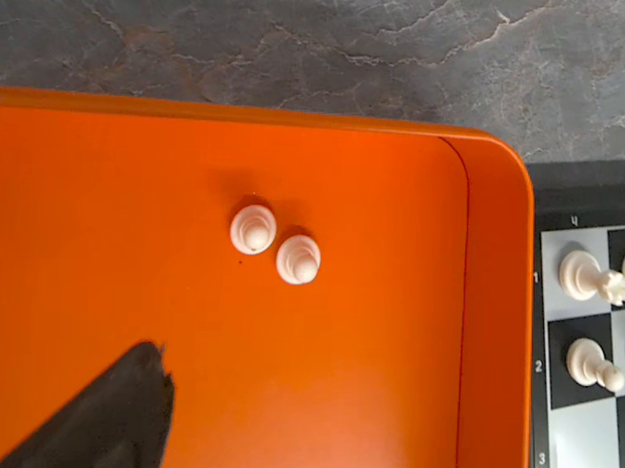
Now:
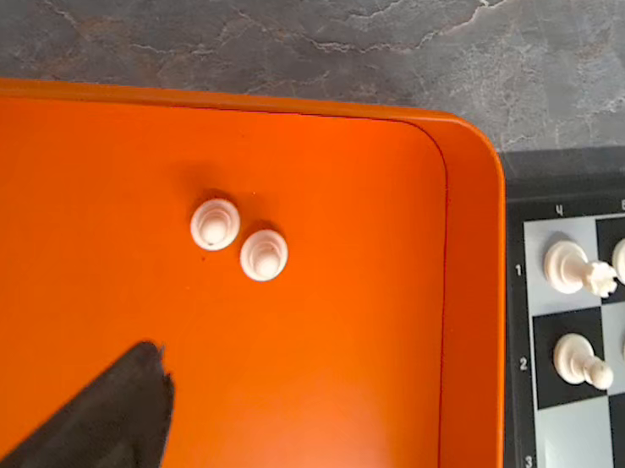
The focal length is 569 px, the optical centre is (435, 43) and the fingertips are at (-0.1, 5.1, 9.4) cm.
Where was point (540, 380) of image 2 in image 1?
[554, 382]
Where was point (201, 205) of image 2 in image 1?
[240, 211]
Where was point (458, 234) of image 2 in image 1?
[480, 244]
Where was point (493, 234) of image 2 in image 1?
[523, 246]
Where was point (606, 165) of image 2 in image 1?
[616, 178]
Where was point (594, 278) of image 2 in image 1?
[610, 287]
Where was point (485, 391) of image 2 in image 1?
[505, 393]
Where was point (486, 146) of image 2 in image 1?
[516, 164]
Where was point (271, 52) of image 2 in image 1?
[305, 64]
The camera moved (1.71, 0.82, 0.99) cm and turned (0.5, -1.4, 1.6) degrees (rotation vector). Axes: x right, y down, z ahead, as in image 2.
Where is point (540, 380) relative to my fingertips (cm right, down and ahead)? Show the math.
Same point in image 1: (554, 382)
Lens distortion: small
With the camera's turn undone = (554, 382) rotated by (-0.5, 1.4, -1.6) degrees = (579, 387)
Parallax in x = 579 − 540 = 39 px
Pixels from centre = 579 − 435 = 144 px
Depth = (focal length × move right − pixels from centre × move ahead) / parallax = (569 × 1.71 − 144 × 0.99) / 39 = (972.99 − 142.56) / 39 = 830.43 / 39 = 21.3 cm
Right of the camera ≈ 4.0 cm
Down from the camera ≈ 11.8 cm
From the fingertips = (right, down, depth) − fingertips = (4.0, 11.8, 21.3) − (-0.1, 5.1, 9.4) = (4.1, 6.7, 11.9) cm
Would closing now pinch that exact spot? no
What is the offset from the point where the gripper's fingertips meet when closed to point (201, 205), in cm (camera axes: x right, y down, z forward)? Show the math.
Same point in image 1: (240, 211)
Lens distortion: small
With the camera's turn undone = (240, 211) rotated by (-0.5, 1.4, -1.6) degrees = (260, 220)
Parallax in x = 260 − 201 = 59 px
Pixels from centre = 260 − 435 = -175 px
Depth = (focal length × move right − pixels from centre × move ahead) / parallax = (569 × 1.71 − (-175) × 0.99) / 59 = (972.99 − (-173.25)) / 59 = 1146.24 / 59 = 19.4 cm
Right of the camera ≈ -8.0 cm
Down from the camera ≈ 5.2 cm
From the fingertips = (right, down, depth) − fingertips = (-8.0, 5.2, 19.4) − (-0.1, 5.1, 9.4) = (-7.9, 0.1, 10.0) cm
Would closing now pinch that exact spot? no
